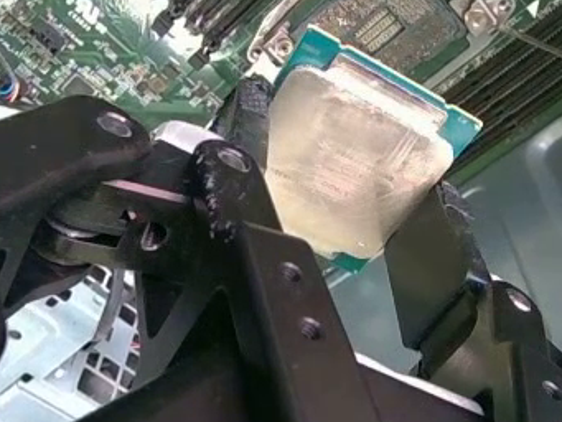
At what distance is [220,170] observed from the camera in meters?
0.11

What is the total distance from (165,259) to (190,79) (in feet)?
0.68

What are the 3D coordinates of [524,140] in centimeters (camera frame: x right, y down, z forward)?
(11.8, -3.4, 31.3)

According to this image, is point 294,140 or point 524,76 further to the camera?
point 524,76

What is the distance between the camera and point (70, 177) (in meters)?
0.09

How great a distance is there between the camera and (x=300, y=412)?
0.217 ft

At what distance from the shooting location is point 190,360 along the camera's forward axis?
7.8 centimetres

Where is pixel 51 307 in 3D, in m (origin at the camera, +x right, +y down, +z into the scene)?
(-0.096, 0.040, 0.276)

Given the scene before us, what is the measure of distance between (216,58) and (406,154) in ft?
0.56

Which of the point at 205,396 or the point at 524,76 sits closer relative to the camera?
the point at 205,396

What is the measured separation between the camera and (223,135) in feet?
0.45

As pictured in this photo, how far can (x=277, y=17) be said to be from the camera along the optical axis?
0.924ft

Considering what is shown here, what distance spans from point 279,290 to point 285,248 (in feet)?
0.04

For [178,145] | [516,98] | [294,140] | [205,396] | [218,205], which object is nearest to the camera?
[205,396]

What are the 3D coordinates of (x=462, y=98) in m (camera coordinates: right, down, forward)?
(0.083, -0.052, 0.298)

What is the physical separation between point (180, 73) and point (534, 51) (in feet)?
0.52

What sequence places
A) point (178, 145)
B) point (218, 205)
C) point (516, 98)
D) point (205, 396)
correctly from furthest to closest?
point (516, 98) > point (178, 145) > point (218, 205) > point (205, 396)

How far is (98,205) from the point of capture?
3.98 inches

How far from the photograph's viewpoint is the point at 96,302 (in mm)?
283

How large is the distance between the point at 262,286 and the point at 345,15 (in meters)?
0.22

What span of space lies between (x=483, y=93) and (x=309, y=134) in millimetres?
179

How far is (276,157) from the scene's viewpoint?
14.7 centimetres
